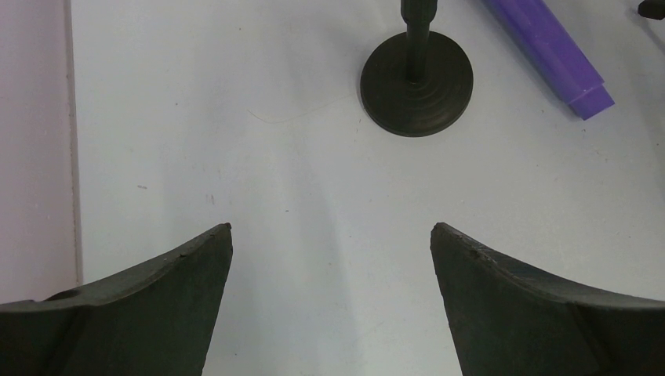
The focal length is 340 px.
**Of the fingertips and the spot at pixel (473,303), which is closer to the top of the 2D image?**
The fingertips are nearer the top of the 2D image than the spot at pixel (473,303).

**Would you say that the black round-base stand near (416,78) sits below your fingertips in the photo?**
No.

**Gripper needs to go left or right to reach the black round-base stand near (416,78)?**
Easy: right.

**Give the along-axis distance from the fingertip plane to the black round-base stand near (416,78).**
That'd be 7.9 inches.

